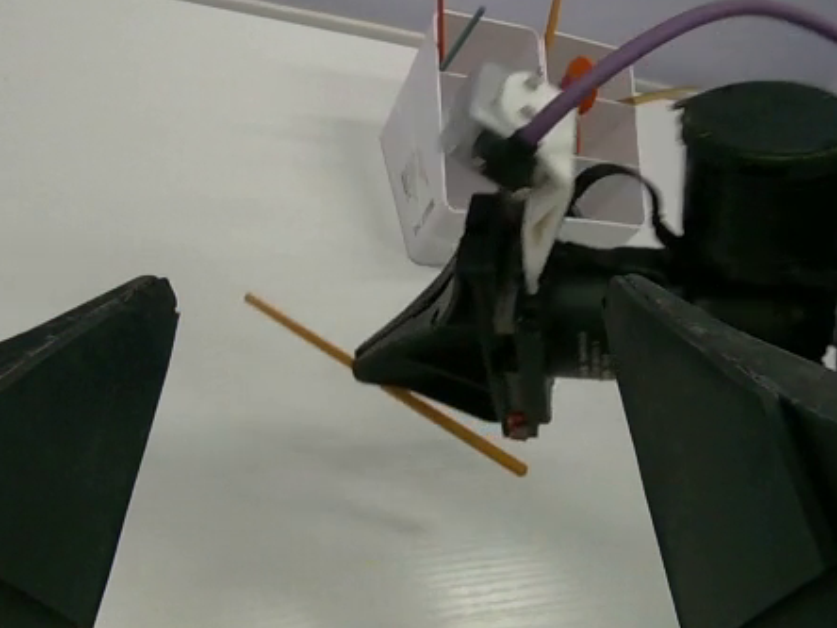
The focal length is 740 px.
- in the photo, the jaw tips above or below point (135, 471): Above
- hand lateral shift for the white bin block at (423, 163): Right by 1.2 centimetres
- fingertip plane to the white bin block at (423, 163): 29.1 centimetres
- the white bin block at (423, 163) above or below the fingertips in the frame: Above
